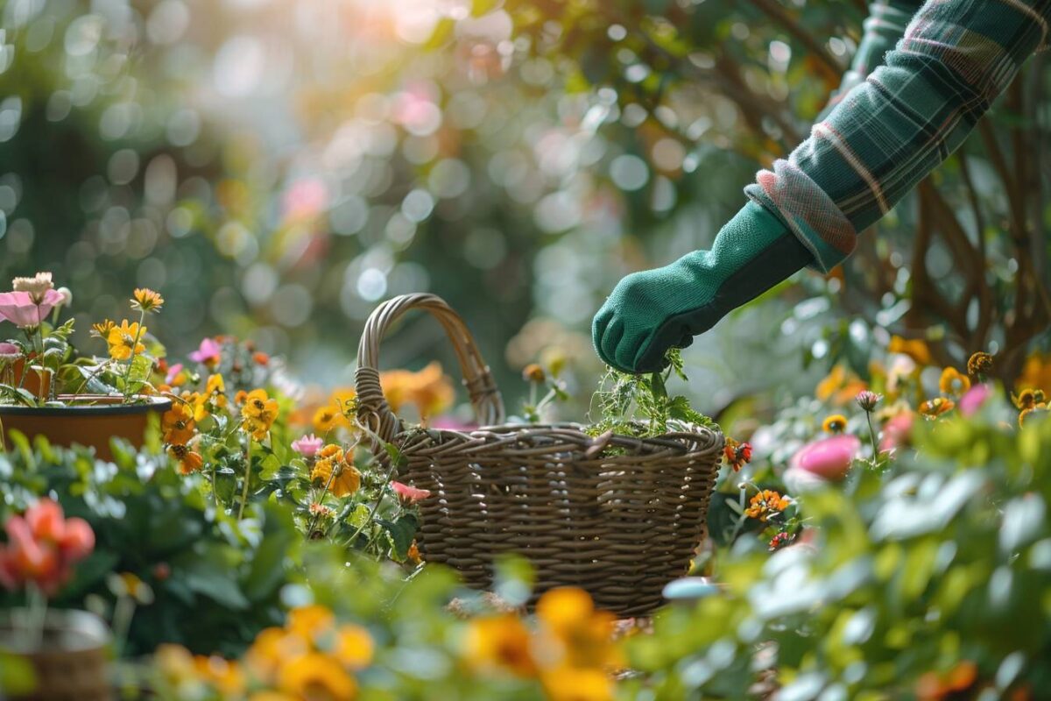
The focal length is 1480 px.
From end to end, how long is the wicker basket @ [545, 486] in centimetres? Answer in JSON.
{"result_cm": 35}
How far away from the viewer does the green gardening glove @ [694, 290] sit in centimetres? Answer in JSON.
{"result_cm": 137}
